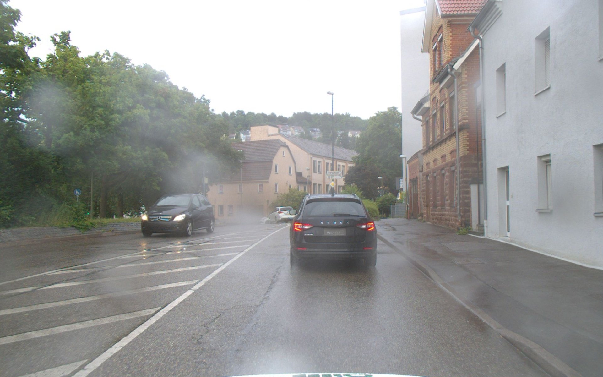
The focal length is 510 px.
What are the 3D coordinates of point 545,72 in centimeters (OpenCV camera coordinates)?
(547, -247, 1158)

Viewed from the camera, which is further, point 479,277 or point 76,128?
point 76,128

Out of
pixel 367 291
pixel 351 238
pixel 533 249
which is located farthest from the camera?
pixel 533 249

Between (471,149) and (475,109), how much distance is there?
142 centimetres

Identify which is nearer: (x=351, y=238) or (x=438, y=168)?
(x=351, y=238)

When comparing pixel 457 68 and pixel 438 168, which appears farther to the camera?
pixel 438 168

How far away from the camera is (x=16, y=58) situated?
13.9 metres

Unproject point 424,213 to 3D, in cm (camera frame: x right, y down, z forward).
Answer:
(667, 153, 2872)

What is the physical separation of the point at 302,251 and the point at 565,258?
5321mm

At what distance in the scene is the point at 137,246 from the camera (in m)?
14.7

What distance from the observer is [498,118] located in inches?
570

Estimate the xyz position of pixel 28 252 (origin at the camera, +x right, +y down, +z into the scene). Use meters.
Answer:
(-7.17, 1.65, 13.09)

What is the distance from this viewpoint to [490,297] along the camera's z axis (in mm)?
7354

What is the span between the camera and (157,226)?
18379 mm

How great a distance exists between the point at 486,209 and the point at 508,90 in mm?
4241

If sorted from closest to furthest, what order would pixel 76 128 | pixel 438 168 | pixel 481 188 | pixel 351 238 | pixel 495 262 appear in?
pixel 351 238 → pixel 495 262 → pixel 481 188 → pixel 76 128 → pixel 438 168

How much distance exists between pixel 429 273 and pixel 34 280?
6971mm

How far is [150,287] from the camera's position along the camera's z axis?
8205mm

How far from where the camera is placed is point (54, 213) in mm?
17415

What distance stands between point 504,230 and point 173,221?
449 inches

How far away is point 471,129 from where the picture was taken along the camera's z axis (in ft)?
61.2

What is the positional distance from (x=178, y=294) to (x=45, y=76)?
46.4 ft

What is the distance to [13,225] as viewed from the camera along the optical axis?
15619mm
